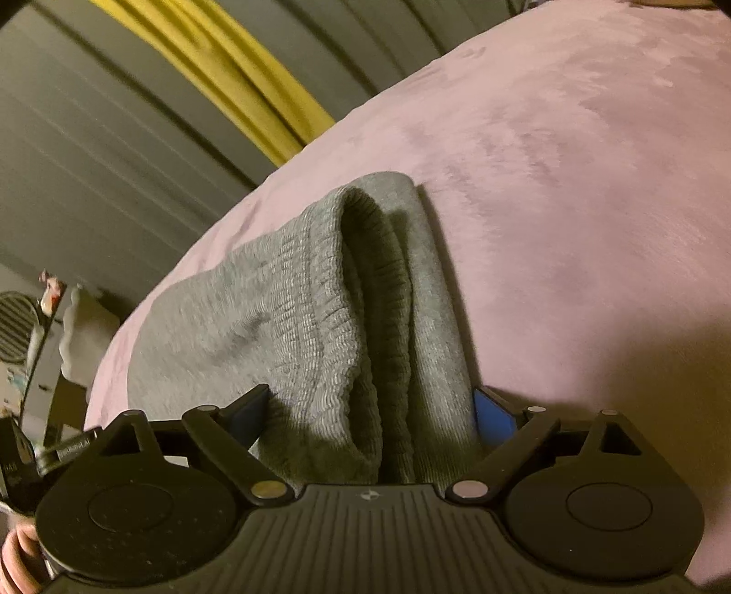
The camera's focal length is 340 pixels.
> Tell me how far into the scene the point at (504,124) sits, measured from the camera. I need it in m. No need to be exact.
Depth: 0.22 metres.
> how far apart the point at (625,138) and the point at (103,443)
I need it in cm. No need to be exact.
About 28 centimetres.
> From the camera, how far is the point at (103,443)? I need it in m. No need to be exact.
Its depth is about 0.06 metres.
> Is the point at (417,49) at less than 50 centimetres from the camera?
no
